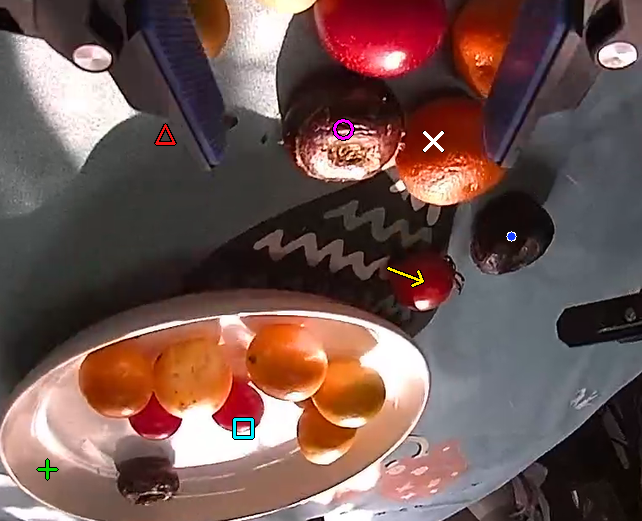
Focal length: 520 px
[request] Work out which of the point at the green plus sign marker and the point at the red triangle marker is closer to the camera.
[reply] the point at the red triangle marker
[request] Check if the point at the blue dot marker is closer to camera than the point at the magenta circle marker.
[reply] no
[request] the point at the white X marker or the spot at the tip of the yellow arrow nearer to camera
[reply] the point at the white X marker
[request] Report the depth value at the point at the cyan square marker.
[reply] about 0.27 m
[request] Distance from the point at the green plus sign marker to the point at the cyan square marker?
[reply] about 0.13 m
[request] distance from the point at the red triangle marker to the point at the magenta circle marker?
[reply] about 0.06 m
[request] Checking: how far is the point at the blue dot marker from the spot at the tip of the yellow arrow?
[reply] about 0.05 m
